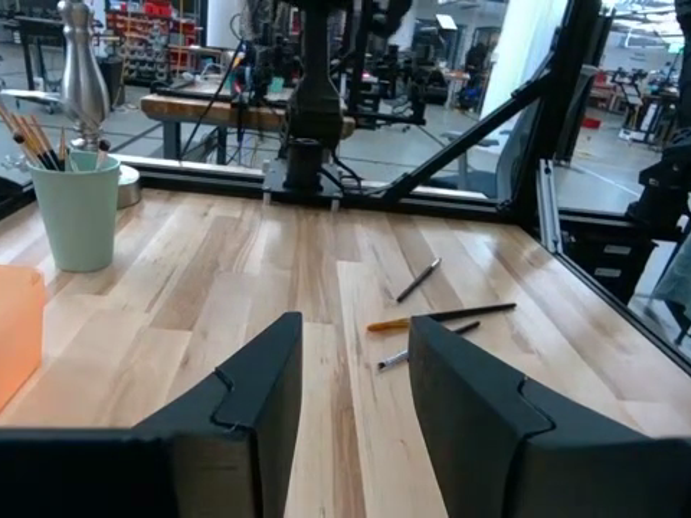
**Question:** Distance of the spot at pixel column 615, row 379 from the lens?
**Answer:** About 42 cm.

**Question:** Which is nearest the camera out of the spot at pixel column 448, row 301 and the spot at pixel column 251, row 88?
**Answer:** The spot at pixel column 448, row 301.

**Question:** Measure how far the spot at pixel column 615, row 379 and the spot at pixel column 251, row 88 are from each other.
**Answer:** About 196 cm.

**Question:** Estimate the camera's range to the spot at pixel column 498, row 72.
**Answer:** About 389 cm.

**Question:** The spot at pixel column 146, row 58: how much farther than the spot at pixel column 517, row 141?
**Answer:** About 296 cm.

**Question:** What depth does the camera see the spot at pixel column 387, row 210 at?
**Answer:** About 78 cm.

